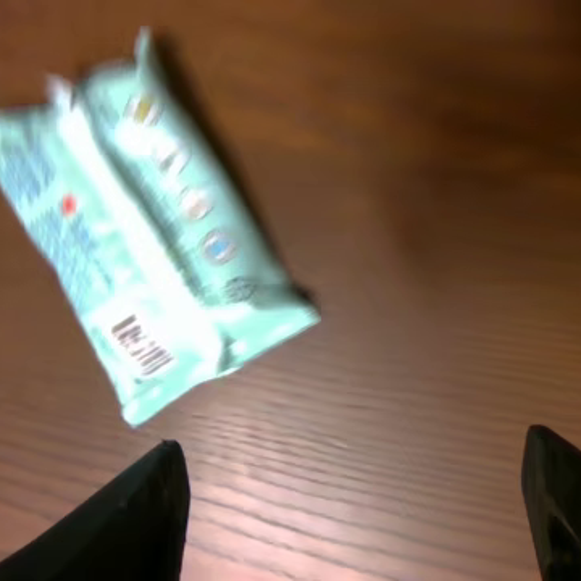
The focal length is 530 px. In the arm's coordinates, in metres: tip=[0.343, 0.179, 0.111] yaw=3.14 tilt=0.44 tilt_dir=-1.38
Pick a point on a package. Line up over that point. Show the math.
Package: pixel (183, 313)
Where the gripper would land: (369, 375)
Gap right in the picture: about -0.067 m
Gap up in the picture: about 0.025 m
Picture right, in the arm's axes = (cos(yaw), sin(yaw)) = (cos(3.14), sin(3.14)) = (-1.000, 0.002)
Picture up, in the arm's axes = (-sin(yaw), cos(yaw)) = (-0.002, -1.000)
Move = gap right * picture right + gap up * picture up = -0.067 * (-1.000, 0.002) + 0.025 * (-0.002, -1.000) = (0.067, -0.025) m
Target = tip + move = (0.343, 0.179) + (0.067, -0.025) = (0.410, 0.154) m
Length of the move = sqrt(0.067^2 + (-0.025)^2) = 0.072 m
Already lined up (within 0.02 m)? 0.072 >= 0.02, so no
